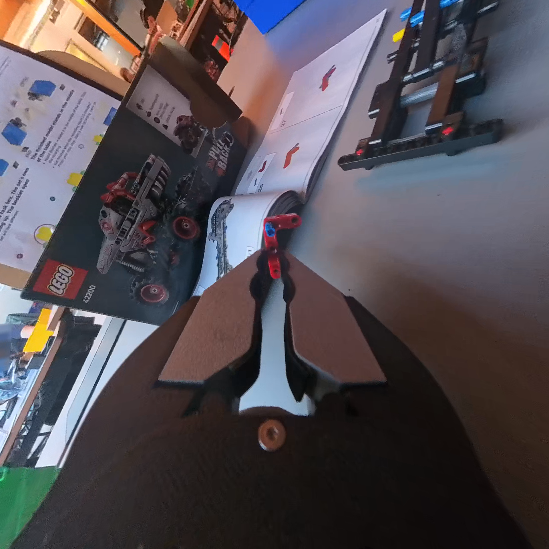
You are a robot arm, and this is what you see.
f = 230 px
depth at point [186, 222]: 28.0 cm
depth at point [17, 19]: 440.9 cm
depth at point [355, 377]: 6.5 cm
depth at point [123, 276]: 24.2 cm
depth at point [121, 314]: 24.4 cm
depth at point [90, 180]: 21.8 cm
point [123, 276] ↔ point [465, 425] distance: 28.4 cm
